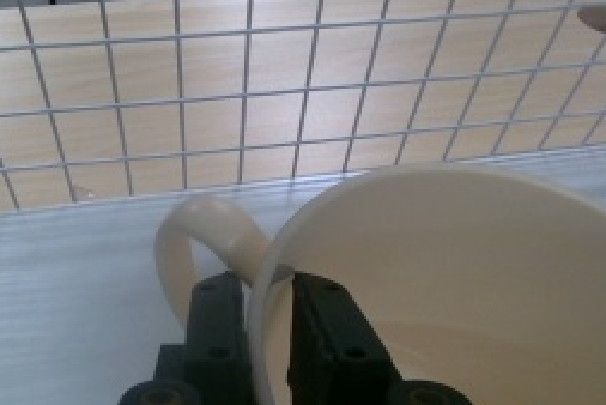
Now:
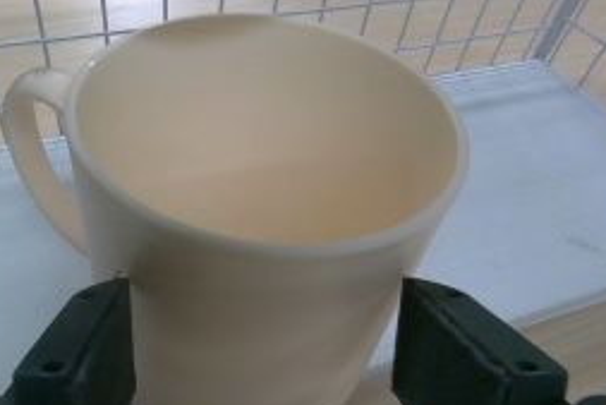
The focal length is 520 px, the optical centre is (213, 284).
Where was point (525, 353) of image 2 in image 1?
on the gripper
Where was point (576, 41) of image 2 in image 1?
out of view
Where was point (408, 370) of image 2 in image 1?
on the gripper
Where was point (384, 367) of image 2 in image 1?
out of view
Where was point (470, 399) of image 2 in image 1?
on the gripper
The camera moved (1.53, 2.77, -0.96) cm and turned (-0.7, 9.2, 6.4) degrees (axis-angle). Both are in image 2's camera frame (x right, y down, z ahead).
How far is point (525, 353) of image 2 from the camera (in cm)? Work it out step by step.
Match in image 1: it moves with the camera, so can't triangulate
Depth ≈ 7.3 cm
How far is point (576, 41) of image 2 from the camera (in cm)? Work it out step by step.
Match in image 1: out of view, so can't triangulate
Depth ≈ 36.5 cm
